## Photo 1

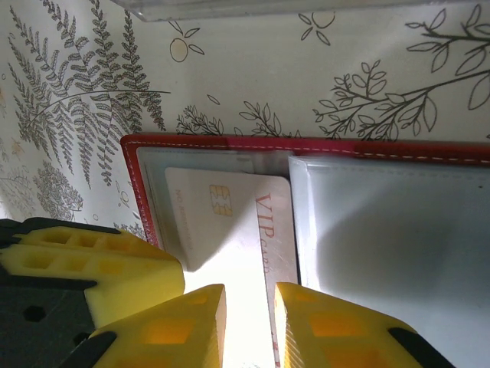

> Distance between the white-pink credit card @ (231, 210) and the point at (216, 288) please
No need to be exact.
3 centimetres
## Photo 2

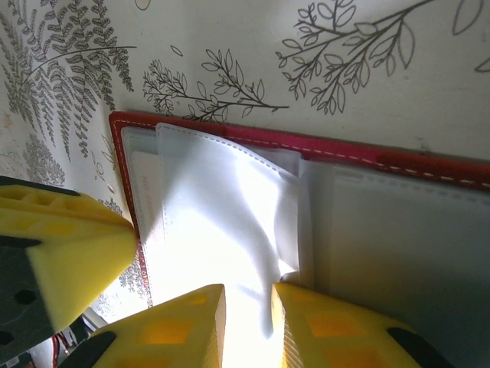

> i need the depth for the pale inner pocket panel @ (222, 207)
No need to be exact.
10 centimetres
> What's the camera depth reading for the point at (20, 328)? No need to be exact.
10 centimetres
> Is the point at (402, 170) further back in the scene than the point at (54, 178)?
nope
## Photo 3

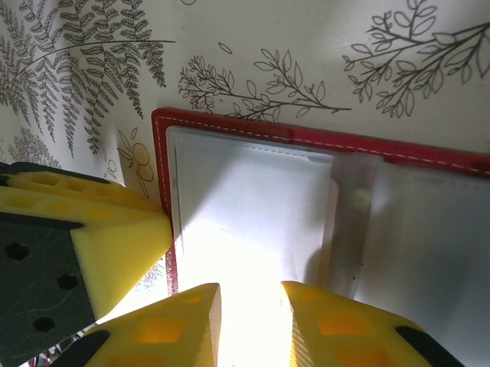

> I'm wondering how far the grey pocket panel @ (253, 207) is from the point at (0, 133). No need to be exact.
21 centimetres
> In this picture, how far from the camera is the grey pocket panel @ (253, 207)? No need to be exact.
10 centimetres
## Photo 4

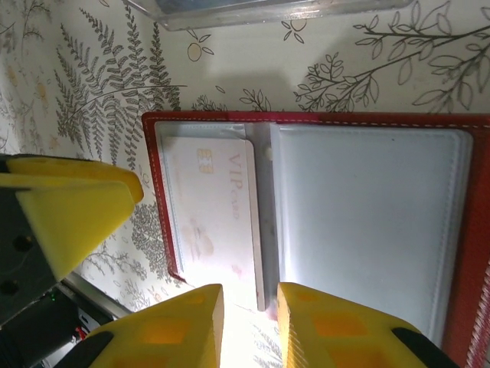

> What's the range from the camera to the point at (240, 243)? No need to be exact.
14 centimetres
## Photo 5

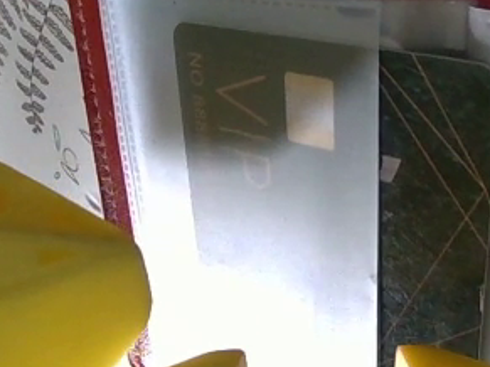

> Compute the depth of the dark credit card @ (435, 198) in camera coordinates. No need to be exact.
9 centimetres
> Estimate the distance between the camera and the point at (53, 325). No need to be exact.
10 centimetres
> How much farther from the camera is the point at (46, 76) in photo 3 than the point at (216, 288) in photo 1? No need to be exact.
7 centimetres
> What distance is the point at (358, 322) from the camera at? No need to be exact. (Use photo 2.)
7 centimetres
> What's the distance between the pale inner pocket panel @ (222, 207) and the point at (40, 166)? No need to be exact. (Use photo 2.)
18 centimetres
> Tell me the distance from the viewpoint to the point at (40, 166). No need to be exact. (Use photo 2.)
21 centimetres
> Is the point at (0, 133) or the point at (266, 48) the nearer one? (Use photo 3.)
the point at (266, 48)
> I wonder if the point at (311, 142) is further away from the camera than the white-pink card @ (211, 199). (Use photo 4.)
nope
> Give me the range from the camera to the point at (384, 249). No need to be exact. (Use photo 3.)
8 centimetres
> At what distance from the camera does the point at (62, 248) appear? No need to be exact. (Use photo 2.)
10 centimetres
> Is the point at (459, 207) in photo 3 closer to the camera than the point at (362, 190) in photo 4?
yep
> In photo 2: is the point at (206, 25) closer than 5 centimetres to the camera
nope
